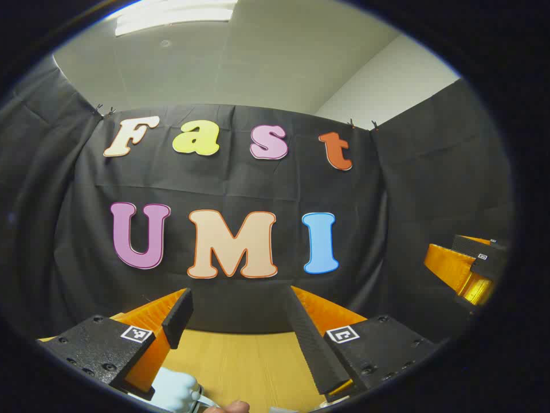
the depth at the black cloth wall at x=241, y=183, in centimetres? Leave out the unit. 74.8
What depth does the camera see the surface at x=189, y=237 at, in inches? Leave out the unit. 24.6
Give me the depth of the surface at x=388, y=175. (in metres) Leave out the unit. 0.856
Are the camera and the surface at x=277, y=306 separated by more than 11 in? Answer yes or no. Yes.
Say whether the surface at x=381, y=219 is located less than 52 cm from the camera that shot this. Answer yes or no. No.
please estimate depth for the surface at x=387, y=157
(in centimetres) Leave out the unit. 90.3
